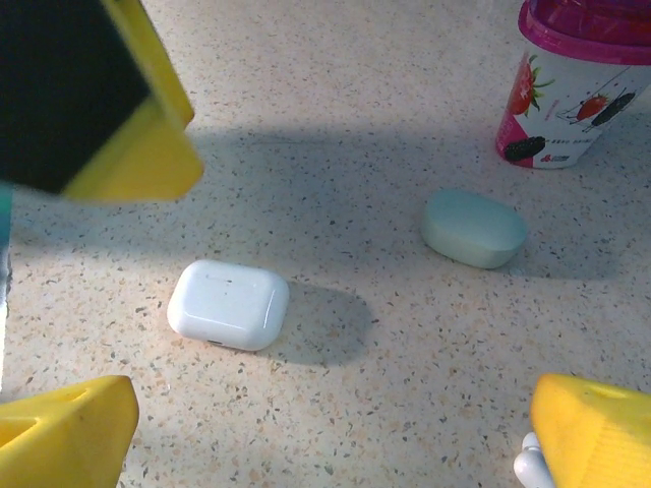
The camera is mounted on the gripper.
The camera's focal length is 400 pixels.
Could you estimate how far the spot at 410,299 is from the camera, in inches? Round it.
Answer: Looks like 9 inches.
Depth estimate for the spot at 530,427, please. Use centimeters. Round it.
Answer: Close to 19 centimeters.
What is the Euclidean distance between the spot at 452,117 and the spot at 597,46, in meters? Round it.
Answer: It's about 0.13 meters.
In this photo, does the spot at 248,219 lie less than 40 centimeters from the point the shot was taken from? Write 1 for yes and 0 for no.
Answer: 1
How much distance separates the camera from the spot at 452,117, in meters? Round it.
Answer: About 0.33 meters from the camera.
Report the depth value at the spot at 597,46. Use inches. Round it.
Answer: 8 inches from the camera.
